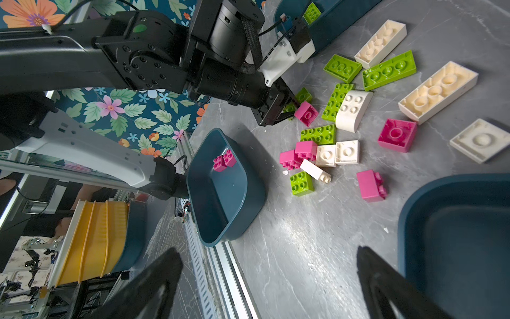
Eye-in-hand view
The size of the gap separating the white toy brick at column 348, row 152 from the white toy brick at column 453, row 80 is 6.0 centimeters.
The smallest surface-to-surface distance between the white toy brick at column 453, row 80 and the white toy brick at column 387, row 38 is 7.5 centimeters.
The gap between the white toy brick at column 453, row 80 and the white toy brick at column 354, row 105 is 4.3 centimeters.
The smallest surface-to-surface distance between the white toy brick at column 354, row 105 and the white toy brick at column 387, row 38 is 3.5 centimeters.
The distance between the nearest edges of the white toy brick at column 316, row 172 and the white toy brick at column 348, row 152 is 2.0 centimeters.
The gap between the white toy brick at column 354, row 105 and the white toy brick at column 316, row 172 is 6.8 centimeters.
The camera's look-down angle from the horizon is 41°.
